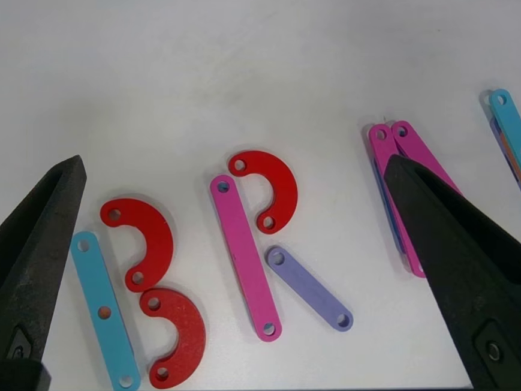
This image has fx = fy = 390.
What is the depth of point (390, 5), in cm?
35.1
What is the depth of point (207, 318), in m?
0.296
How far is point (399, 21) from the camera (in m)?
0.350
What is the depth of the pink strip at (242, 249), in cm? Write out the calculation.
Real span ≈ 13.2 cm
Opposite edges: (218, 175), (272, 340)
Apparent span = √((272 - 218)² + (340 - 175)²) = 174 px
Distance = focal length × real span / apparent span = 390 × 13.2 / 174 = 29.6 cm
